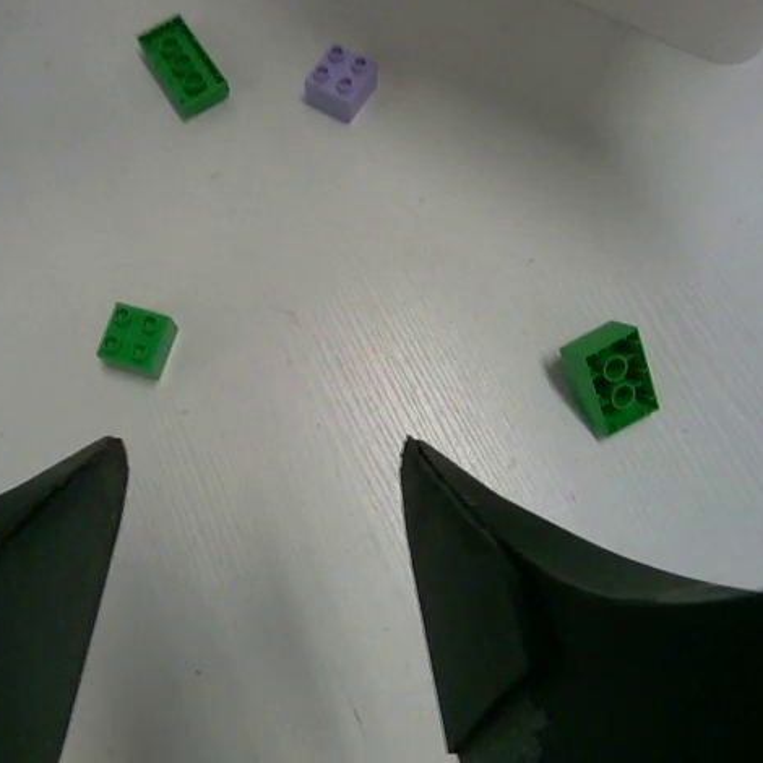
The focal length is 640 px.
When the small green brick at (604, 364) and the chunkier dark green brick at (179, 60) are compared, the object closer to the robot's fingertips is the small green brick.
The light purple brick at (341, 81) is the target; the vertical direction the small green brick at (604, 364) needs to travel in the image is up.
Taking the light purple brick at (341, 81) as reference, the chunkier dark green brick at (179, 60) appears on the left side in the photo.
